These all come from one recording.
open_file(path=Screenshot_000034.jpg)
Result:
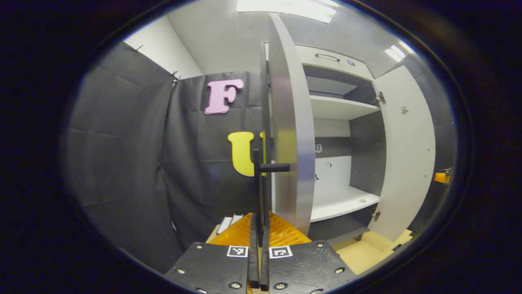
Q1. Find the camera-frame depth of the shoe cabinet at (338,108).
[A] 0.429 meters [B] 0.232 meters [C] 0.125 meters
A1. A

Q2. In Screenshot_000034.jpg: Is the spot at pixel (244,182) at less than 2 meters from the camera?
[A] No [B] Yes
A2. B

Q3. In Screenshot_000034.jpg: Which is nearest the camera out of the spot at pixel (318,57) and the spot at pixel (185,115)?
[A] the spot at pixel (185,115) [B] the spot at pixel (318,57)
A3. B

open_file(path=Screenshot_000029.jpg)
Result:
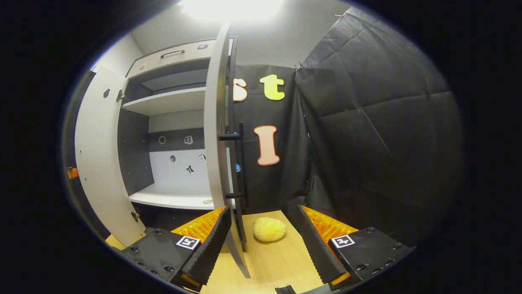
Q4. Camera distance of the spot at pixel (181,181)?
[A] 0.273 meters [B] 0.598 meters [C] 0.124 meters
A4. B

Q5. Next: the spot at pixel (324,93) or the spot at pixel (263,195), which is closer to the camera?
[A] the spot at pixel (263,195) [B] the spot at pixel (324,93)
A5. B

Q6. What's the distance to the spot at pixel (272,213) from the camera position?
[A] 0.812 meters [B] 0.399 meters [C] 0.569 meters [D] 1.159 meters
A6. A

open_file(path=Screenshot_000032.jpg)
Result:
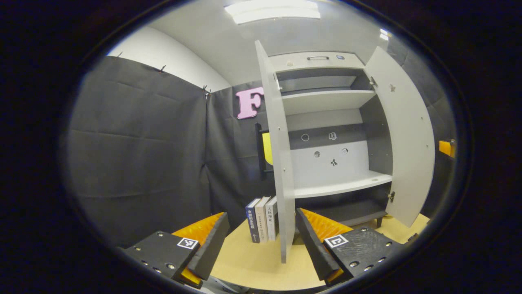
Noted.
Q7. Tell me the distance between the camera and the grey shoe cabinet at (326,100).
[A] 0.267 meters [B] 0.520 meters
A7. B

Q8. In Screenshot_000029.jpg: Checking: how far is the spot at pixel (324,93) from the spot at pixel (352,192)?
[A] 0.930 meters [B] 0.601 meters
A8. B

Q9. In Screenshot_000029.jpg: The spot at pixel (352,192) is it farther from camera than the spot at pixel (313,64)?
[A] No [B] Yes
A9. A

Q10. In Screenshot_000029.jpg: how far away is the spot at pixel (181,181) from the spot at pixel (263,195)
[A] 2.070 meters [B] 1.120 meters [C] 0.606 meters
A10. C

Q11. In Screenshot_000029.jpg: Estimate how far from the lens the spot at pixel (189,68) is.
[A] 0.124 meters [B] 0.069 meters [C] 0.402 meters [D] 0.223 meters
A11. C

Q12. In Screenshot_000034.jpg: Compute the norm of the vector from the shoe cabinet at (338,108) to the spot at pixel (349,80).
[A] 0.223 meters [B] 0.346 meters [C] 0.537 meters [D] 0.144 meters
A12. A

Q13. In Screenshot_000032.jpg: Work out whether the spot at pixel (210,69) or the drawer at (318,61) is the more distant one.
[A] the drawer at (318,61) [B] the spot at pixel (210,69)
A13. B

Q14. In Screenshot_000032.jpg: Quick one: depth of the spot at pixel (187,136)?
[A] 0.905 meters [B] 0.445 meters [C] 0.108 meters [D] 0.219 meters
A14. A

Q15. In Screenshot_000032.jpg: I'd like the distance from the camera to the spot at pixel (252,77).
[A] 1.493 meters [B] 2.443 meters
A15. B

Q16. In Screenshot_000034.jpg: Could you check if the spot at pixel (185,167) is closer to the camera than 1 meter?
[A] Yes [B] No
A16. A

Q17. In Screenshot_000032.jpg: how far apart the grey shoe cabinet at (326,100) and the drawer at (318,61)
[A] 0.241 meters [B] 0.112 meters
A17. A

